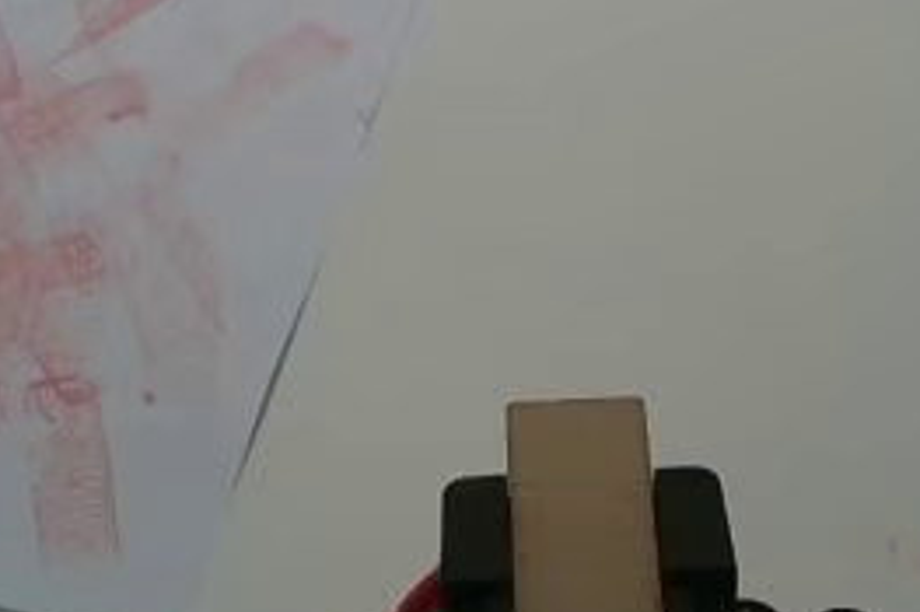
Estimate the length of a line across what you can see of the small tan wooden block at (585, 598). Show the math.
Real size ≈ 1.6 cm
Opposite edges: (514, 602), (657, 596)
Apparent size = √((657 - 514)² + (602 - 596)²) = 143 px
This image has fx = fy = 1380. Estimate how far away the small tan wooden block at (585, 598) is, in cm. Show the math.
Depth = focal length × real size / apparent size = 1380 × 1.6 / 143 = 15.4 cm
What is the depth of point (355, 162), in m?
0.277
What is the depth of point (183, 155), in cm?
27.4
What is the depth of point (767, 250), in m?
0.274
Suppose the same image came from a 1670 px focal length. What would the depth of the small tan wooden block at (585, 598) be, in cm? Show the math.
Depth = focal length × real size / apparent size = 1670 × 1.6 / 143 = 18.7 cm
